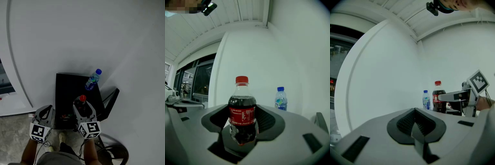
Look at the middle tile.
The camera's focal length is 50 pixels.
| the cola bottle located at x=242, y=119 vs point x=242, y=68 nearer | The cola bottle located at x=242, y=119 |
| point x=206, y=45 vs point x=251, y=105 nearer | Point x=251, y=105 |
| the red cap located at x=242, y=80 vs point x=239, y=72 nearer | The red cap located at x=242, y=80 |
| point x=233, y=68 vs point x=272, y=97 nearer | Point x=272, y=97 |
